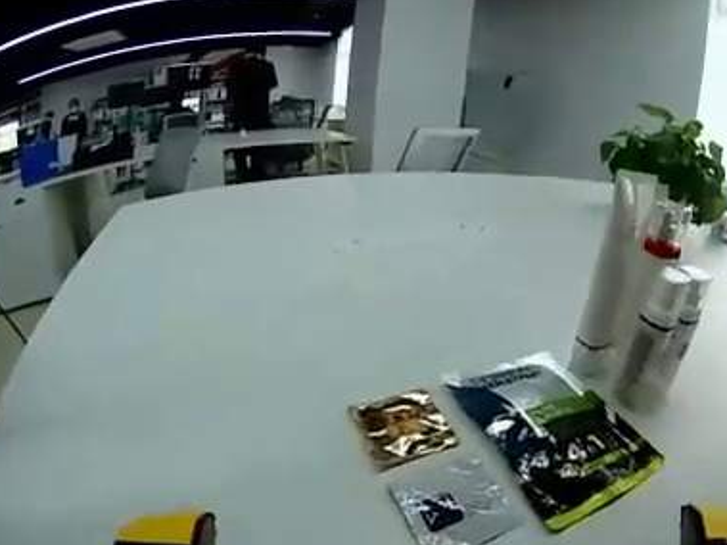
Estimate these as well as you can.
How distant is the potted plant near (662,160) from the spot at pixel (572,298) in metres? Round it. Answer in a sentence.
=> The estimated distance from the potted plant near (662,160) to the spot at pixel (572,298) is 0.6 m.
I'd like the distance from the camera to the potted plant near (662,160). Measure in metres. Round it. Answer in a sentence.
=> The camera is separated from the potted plant near (662,160) by 0.8 m.
Could you estimate how far the spot at pixel (292,83) is from the camera in metres? Round it. Answer in a sentence.
=> The spot at pixel (292,83) sits 5.8 m from the camera.
What depth would a depth sensor at the camera report for the spot at pixel (313,160) in metres? Round it. Answer in a sentence.
=> As far as I can tell, the spot at pixel (313,160) is 3.7 m from the camera.
Which is further off, the spot at pixel (206,33) or the spot at pixel (478,48)? Answer in a sentence.
=> Between the spot at pixel (478,48) and the spot at pixel (206,33), the one that lies farther from the camera is the spot at pixel (206,33).
how far away is the spot at pixel (290,181) from the camera in this shot
Measure in metres. Round it. Answer in a sentence.
=> In camera coordinates, the spot at pixel (290,181) has a depth of 1.1 m.
